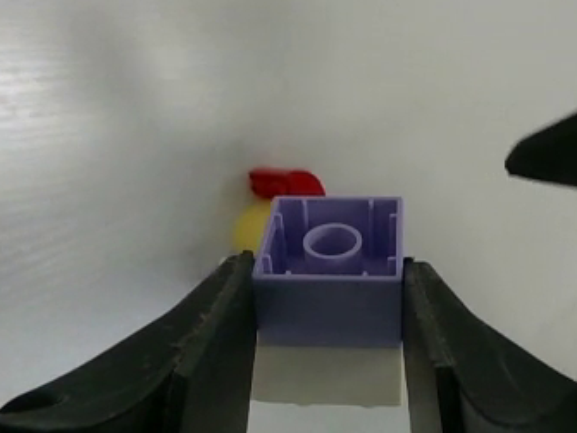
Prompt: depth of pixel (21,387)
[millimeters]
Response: ~299mm

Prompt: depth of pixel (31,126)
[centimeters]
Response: ~29.1cm

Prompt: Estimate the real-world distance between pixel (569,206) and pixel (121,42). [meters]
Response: ~0.458m

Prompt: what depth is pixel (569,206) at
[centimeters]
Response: ~61.2cm

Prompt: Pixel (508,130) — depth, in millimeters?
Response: ~533mm

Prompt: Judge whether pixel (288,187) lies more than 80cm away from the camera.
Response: no

